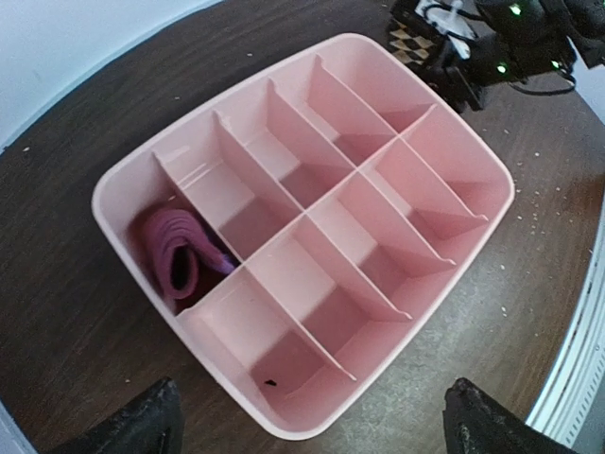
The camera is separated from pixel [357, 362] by 9in.
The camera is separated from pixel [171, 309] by 8in.
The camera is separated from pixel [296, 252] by 12in.
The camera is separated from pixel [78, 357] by 9in.
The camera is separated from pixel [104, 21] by 11in.
